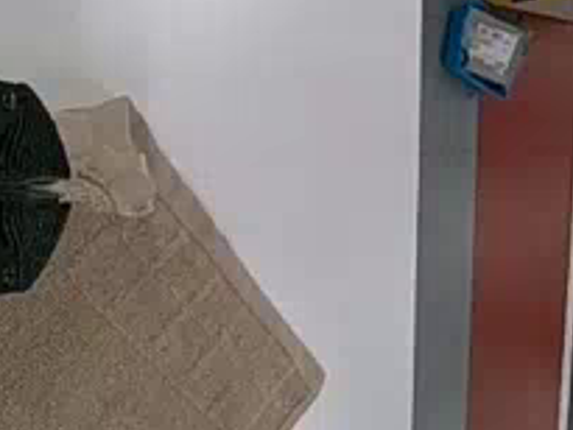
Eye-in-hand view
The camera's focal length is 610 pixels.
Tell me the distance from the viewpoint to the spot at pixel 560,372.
It's roughly 279.9 cm from the lens.

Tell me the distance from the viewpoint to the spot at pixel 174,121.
It's roughly 29.4 cm from the lens.

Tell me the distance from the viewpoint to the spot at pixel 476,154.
It's roughly 206.5 cm from the lens.

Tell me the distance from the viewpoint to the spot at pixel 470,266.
It's roughly 212.2 cm from the lens.

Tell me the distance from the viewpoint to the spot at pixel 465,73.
It's roughly 185.2 cm from the lens.

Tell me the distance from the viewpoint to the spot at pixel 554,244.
It's roughly 260.0 cm from the lens.

